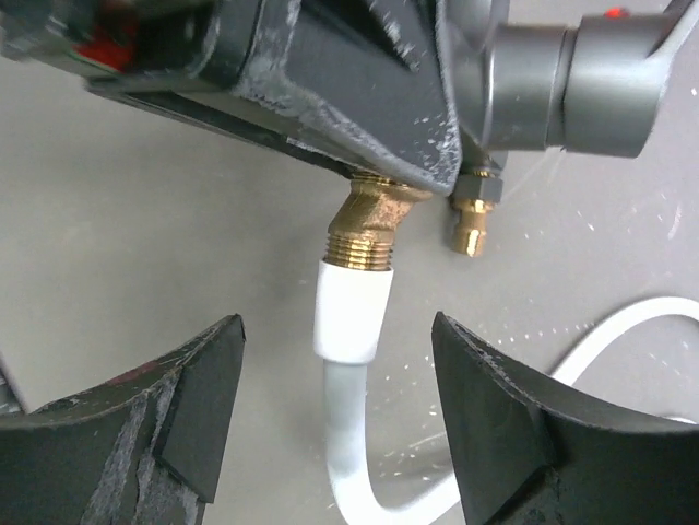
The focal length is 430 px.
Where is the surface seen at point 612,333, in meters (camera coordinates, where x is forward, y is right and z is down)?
(0.348, 0.216, 0.055)

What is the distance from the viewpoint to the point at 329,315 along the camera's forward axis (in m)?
0.12

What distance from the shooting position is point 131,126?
0.594 feet

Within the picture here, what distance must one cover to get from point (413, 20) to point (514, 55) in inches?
3.52

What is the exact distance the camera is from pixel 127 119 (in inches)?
7.09

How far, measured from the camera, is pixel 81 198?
6.80 inches

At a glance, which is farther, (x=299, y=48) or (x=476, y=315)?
(x=476, y=315)

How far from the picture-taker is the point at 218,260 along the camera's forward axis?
0.653 feet

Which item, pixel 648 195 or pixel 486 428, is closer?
pixel 486 428

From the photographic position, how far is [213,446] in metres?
0.11

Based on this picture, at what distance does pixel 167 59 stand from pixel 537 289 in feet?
0.99

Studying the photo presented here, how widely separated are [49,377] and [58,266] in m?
0.04

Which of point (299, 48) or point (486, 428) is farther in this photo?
point (486, 428)

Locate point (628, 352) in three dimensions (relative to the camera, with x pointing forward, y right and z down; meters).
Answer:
(0.365, 0.241, 0.075)

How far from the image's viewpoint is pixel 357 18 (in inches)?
2.82

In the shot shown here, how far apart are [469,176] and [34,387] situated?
23.0cm

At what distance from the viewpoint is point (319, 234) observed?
0.22 meters

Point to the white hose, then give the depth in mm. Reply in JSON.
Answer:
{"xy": [346, 428], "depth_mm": 129}
